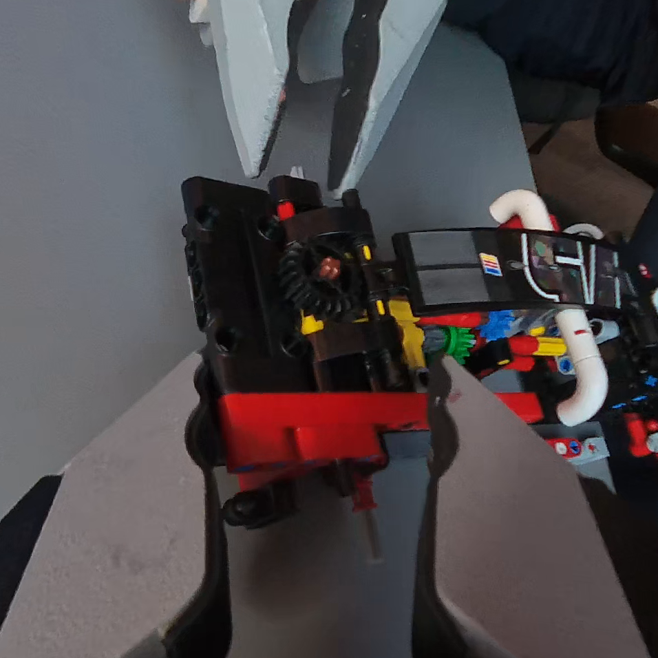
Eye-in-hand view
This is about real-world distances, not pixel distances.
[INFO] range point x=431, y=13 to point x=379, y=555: 15.9 centimetres.
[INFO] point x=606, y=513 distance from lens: 8.1 centimetres.
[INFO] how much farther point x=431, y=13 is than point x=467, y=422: 7.0 centimetres.
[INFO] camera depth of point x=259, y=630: 13.9 centimetres.
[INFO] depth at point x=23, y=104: 18.2 centimetres.
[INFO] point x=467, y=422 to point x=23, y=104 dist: 16.7 centimetres.
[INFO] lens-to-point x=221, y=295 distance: 12.5 centimetres.
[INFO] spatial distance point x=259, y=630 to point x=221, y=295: 8.9 centimetres.
